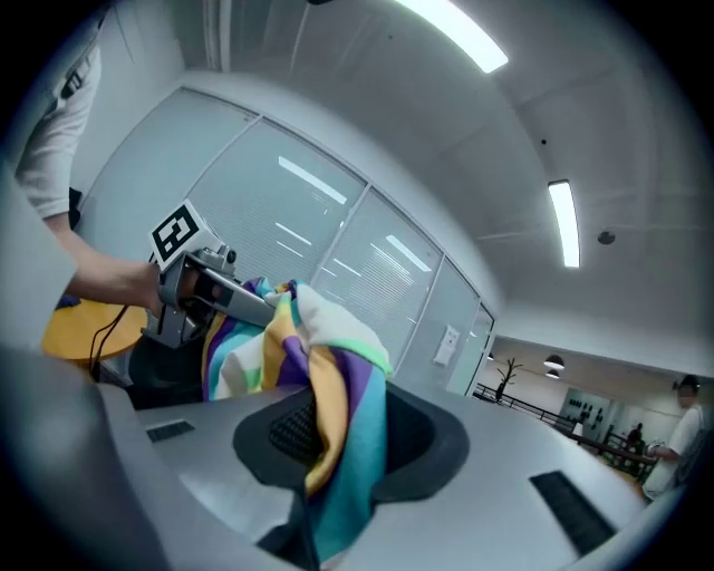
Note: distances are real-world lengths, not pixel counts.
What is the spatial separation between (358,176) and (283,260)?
90.3 cm

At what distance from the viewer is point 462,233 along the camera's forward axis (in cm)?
188.1

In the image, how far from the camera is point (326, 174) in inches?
44.47

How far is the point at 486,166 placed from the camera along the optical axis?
4.823ft

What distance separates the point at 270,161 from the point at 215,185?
0.412 meters

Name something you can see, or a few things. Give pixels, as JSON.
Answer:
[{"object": "fabric", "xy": [335, 414]}]

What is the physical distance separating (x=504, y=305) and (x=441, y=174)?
8.625 ft

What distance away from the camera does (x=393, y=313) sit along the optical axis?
4.775ft

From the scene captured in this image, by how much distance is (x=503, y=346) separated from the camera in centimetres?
294.5

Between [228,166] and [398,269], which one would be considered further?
[398,269]

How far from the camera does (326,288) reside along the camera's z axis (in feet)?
3.888

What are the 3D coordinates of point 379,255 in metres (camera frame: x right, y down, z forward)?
(0.195, -0.277, 1.365)

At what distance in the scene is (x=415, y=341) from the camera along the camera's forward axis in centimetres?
159.8

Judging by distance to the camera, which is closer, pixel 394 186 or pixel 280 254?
pixel 280 254

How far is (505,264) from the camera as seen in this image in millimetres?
2509

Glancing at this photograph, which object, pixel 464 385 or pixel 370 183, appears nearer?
pixel 370 183

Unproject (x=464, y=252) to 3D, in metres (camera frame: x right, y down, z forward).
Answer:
(1.376, -0.471, 1.905)

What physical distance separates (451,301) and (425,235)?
0.836 m
